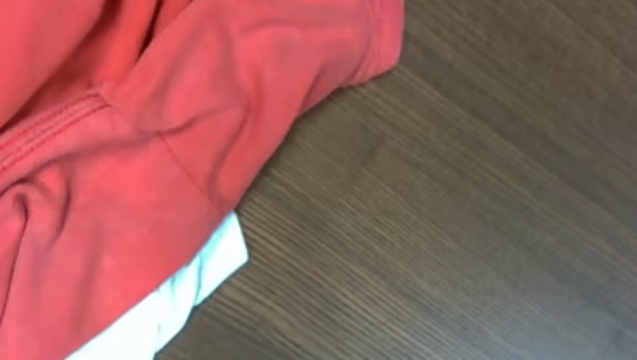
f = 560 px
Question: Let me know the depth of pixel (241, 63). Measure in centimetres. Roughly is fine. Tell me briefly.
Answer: Pixel (241, 63) has a depth from the camera of 20 centimetres.

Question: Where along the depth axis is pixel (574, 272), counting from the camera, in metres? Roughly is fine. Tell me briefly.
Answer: Pixel (574, 272) sits 0.29 metres from the camera.

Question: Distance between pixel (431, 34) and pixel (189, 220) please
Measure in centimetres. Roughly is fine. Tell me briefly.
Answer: Measured point to point, pixel (431, 34) and pixel (189, 220) are 14 centimetres apart.

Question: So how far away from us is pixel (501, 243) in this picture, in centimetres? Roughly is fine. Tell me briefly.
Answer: Relative to the camera, pixel (501, 243) sits at a depth of 28 centimetres.

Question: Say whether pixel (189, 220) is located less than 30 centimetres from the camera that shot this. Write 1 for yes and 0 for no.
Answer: 1

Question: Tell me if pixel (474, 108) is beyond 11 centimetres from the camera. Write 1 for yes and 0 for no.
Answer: 1

